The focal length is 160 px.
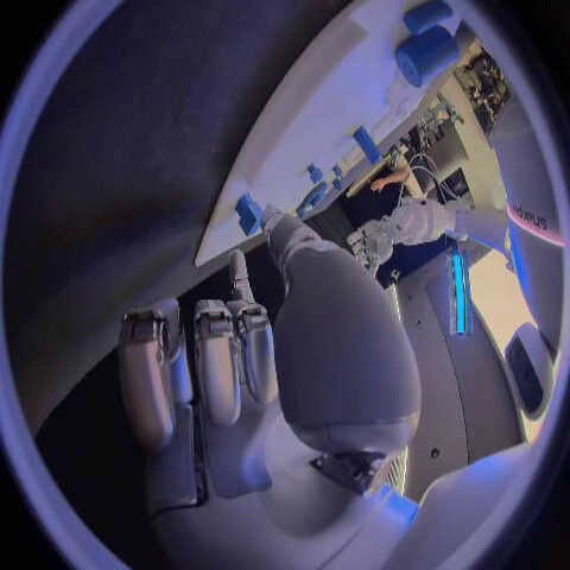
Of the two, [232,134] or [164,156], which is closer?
[164,156]

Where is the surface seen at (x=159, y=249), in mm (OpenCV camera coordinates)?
(-103, -24, 110)

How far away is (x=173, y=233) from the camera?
112 mm

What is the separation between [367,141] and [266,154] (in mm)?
128

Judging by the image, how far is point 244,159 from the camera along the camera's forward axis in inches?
3.85

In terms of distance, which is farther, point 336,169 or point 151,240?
point 336,169

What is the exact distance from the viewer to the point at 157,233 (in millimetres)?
95

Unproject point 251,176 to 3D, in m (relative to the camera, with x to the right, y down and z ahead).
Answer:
(-0.021, -0.062, 0.102)

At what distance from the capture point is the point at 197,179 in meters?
0.090

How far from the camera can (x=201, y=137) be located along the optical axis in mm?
67

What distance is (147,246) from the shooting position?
0.312 ft

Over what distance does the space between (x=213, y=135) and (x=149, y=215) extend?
0.057 meters

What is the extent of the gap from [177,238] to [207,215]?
31mm

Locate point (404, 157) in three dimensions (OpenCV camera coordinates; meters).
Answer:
(1.126, -0.936, 1.021)

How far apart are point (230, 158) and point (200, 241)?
85mm

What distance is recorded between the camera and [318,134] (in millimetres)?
104

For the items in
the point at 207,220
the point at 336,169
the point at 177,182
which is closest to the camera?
the point at 177,182

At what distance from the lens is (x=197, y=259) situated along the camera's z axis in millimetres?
172

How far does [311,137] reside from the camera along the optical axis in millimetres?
102

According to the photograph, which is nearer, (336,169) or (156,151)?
(156,151)

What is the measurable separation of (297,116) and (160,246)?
127 mm

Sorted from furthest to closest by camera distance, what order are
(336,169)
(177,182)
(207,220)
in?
1. (336,169)
2. (207,220)
3. (177,182)
